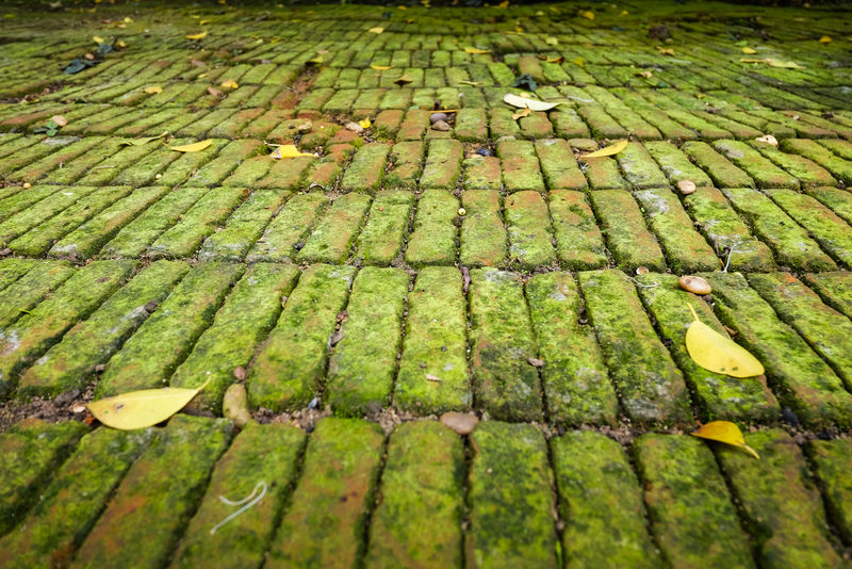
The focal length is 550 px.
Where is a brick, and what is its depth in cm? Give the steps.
Location: (634, 351)
Edge pixels: (593, 271), (670, 422)
Size in the image = √((670 - 593)² + (422 - 271)²) = 169 px
Physical size ≈ 15.0 cm
Depth = focal length · physical size / size in the image = 550 · 15.0 / 169 = 48.8 cm
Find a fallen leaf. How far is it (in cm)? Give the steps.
Location: (142, 407)
Edge pixels: (95, 417), (209, 381)
Size in the image = √((209 - 95)² + (417 - 381)²) = 120 px
Physical size ≈ 9.7 cm
Depth = focal length · physical size / size in the image = 550 · 9.7 / 120 = 44.5 cm
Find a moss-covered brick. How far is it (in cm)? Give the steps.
Location: (101, 331)
Edge pixels: (20, 393), (184, 263)
Size in the image = √((184 - 20)² + (393 - 263)²) = 209 px
Physical size ≈ 19.6 cm
Depth = focal length · physical size / size in the image = 550 · 19.6 / 209 = 51.6 cm
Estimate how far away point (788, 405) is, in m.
0.447
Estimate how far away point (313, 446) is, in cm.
42.0
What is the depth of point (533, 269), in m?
0.593
